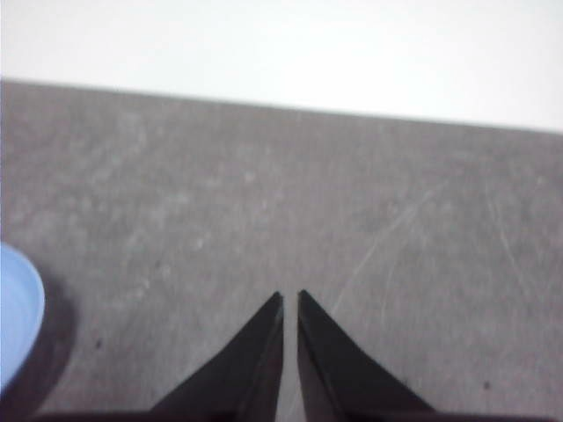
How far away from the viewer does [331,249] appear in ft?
1.18

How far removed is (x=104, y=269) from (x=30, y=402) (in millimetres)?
111

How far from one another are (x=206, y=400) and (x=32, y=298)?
0.24 m

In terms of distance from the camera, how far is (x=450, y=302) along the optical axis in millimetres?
312

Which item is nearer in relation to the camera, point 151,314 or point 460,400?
point 460,400

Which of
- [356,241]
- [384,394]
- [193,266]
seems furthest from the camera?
[356,241]

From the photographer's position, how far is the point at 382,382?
73mm

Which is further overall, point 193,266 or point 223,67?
point 223,67

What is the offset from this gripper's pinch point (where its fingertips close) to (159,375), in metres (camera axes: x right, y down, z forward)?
(-0.078, 0.070, 0.116)

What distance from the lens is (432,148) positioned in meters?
0.59

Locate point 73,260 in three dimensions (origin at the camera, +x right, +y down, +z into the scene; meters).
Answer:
(-0.171, 0.040, 0.317)

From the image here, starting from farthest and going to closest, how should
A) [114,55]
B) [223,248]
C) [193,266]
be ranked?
1. [114,55]
2. [223,248]
3. [193,266]

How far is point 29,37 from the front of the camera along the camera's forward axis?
63.4 centimetres

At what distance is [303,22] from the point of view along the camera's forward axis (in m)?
0.60

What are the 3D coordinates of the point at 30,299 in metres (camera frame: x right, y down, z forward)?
(-0.168, 0.058, 0.259)

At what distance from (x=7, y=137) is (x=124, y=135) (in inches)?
5.35

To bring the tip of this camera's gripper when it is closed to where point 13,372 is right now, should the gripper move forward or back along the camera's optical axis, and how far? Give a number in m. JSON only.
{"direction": "forward", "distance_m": 0.078}

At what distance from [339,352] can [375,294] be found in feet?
0.78

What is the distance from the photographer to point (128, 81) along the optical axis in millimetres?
666

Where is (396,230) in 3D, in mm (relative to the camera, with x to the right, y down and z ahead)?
(106, 21, 392)

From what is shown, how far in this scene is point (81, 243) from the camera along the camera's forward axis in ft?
1.10

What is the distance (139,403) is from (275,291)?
0.396 feet

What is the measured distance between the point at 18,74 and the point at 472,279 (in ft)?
2.47

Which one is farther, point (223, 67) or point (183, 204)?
point (223, 67)

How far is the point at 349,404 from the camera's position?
0.07 meters

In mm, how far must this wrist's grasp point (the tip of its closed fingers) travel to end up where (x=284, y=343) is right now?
154

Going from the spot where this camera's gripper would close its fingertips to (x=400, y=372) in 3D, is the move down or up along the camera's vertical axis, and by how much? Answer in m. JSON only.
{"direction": "down", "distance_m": 0.074}
